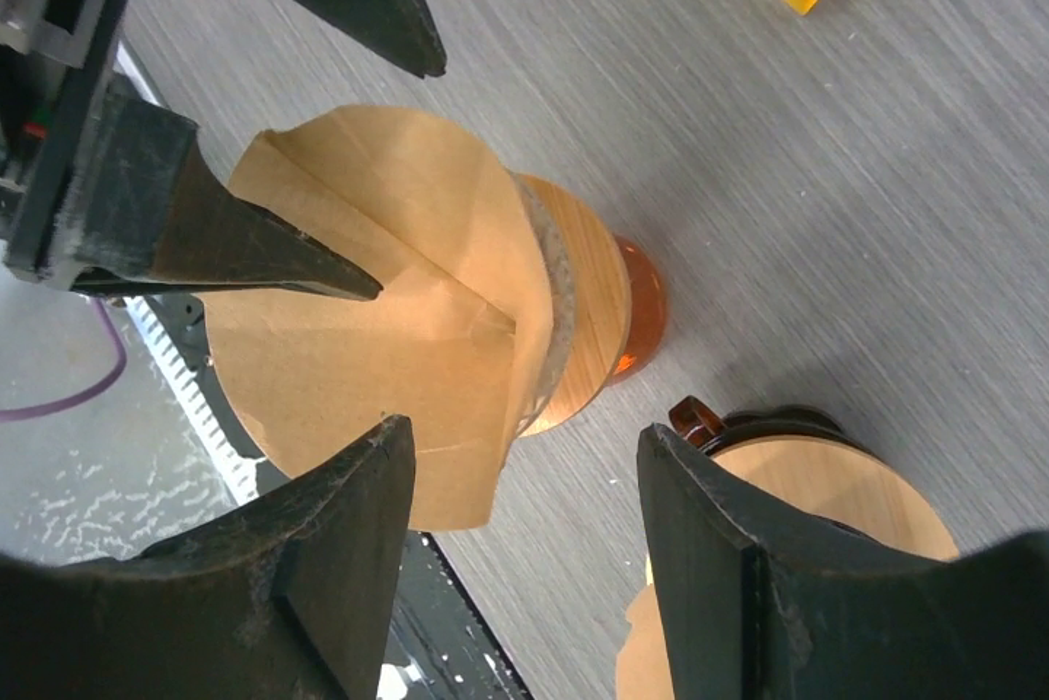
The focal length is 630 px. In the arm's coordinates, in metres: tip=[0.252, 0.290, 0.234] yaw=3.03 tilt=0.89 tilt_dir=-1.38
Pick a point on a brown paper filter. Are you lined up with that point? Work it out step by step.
Brown paper filter: at (375, 175)
Going straight down, the gripper lands at: (663, 376)
Error right in the image ~ -0.047 m
Error up in the image ~ 0.066 m
Image right, in the arm's axes = (cos(yaw), sin(yaw)) = (cos(3.03), sin(3.03)) = (-0.994, 0.111)
Image up, in the arm's axes = (-sin(yaw), cos(yaw)) = (-0.111, -0.994)
Move = error right * image right + error up * image up = -0.047 * (-0.994, 0.111) + 0.066 * (-0.111, -0.994) = (0.039, -0.071) m
New position = tip + move = (0.252, 0.290) + (0.039, -0.071) = (0.291, 0.219) m
Length of the move = sqrt(0.039**2 + (-0.071)**2) = 0.081 m
Lined up (within 0.02 m)? 0.081 >= 0.02, so no
